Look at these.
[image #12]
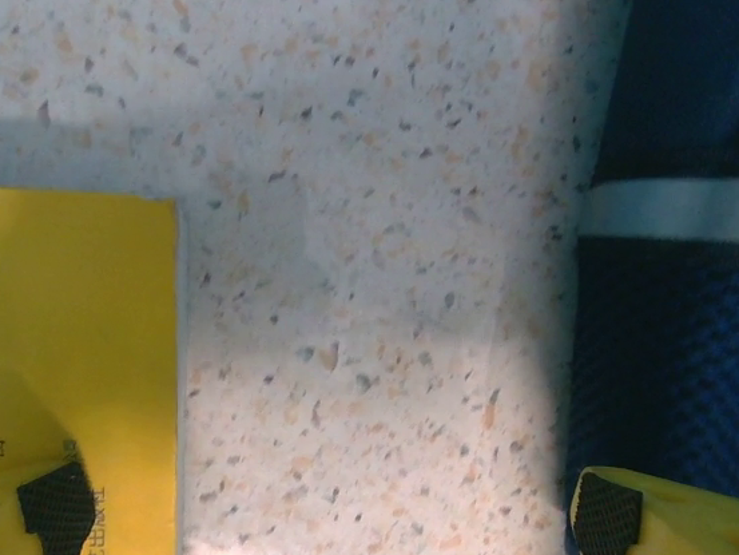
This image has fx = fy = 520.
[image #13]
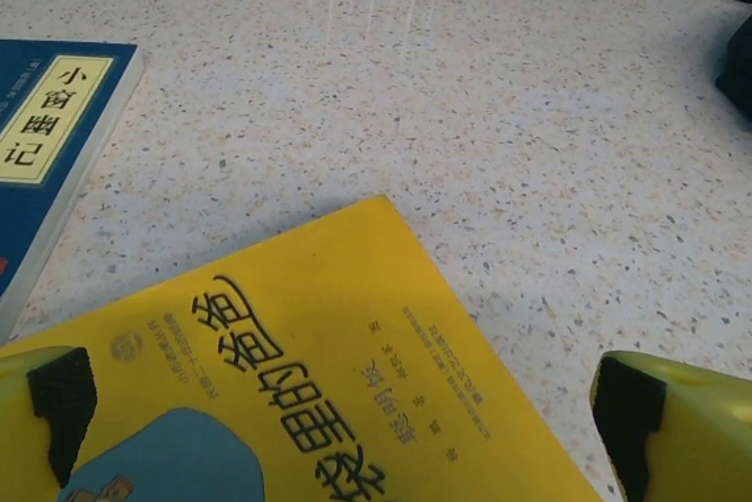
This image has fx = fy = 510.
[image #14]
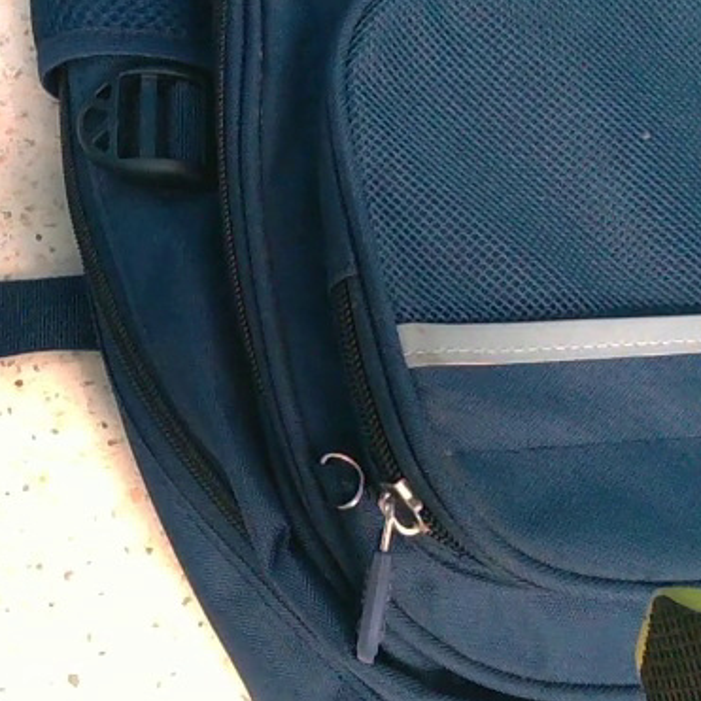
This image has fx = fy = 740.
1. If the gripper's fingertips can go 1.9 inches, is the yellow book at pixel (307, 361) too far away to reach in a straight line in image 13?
yes
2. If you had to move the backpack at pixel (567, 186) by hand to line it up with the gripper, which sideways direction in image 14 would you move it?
left
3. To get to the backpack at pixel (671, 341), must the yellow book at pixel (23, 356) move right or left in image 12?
right
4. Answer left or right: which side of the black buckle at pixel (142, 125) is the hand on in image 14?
right
